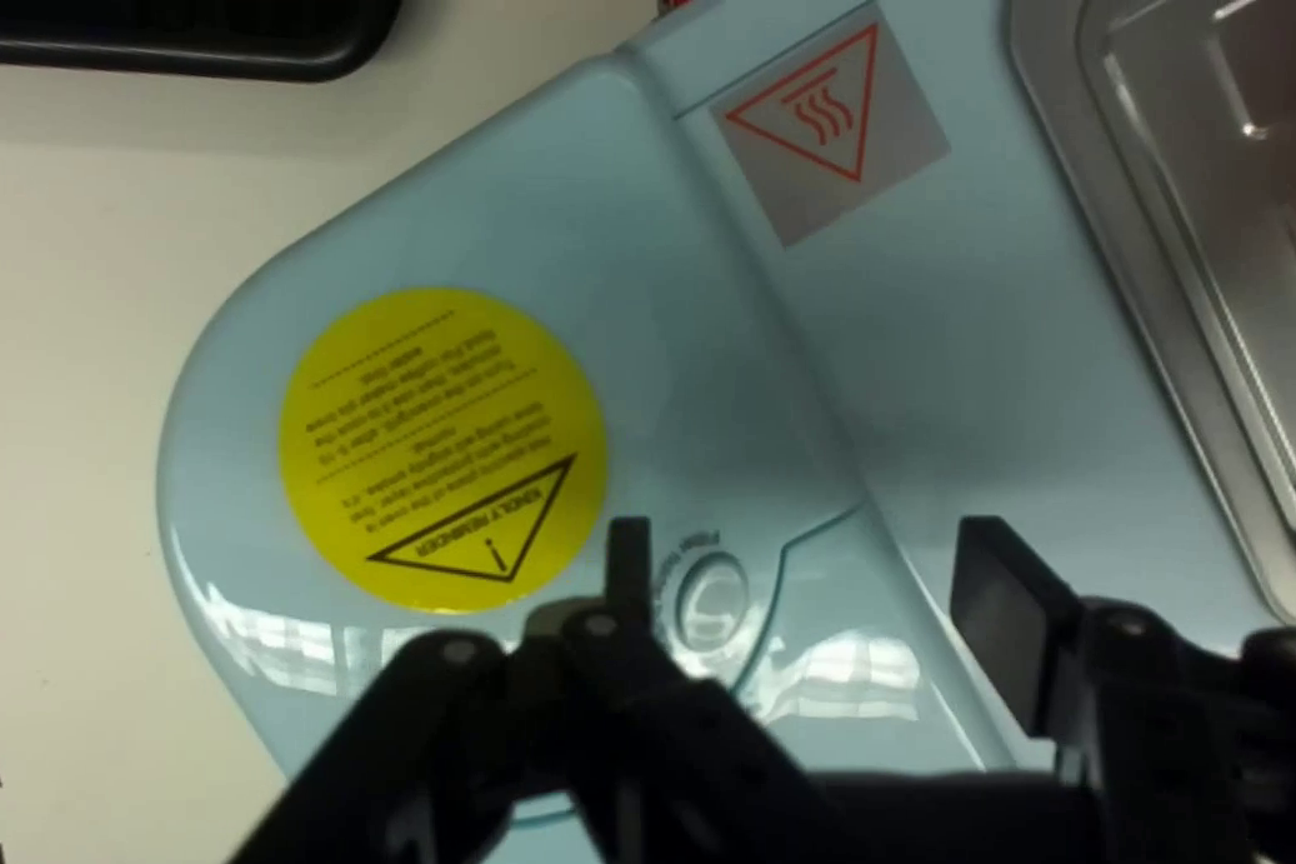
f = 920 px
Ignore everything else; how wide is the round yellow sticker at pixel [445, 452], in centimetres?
~6.4 centimetres.
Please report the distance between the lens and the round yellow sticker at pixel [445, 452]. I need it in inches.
~6.9 inches.
